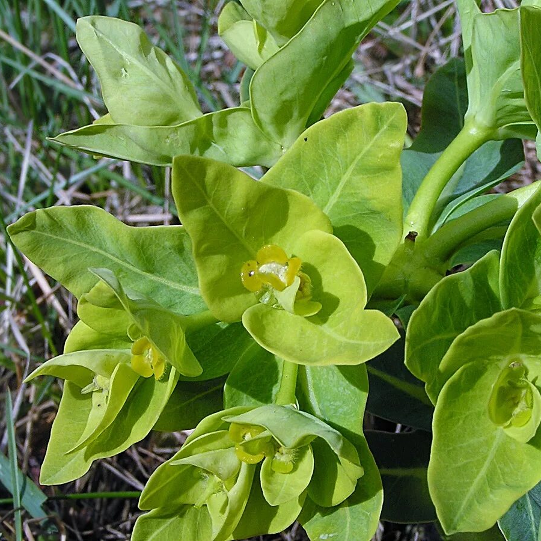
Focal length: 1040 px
(1) Find the depth of the green leaf @ (180, 140). I need it in millimetres. Leave out the unit.
Solution: 126
(2) Kindly provide the distance between the leaf pair @ (487, 395) and the green leaf @ (180, 140). I need it in millimetres. Leave out the unit.
Solution: 47
(3) Estimate how far from the lens the green bract @ (290, 238) is. I need it in millimetres. Leave out the unit.
Solution: 116
(4) How far back from the lens is the surface at (187, 277)? I need it in millimetres. Leave out the unit.
Solution: 122
(5) At what distance from the camera does the surface at (318, 329) appear? I need it in millimetres. Leave out the unit.
Solution: 112
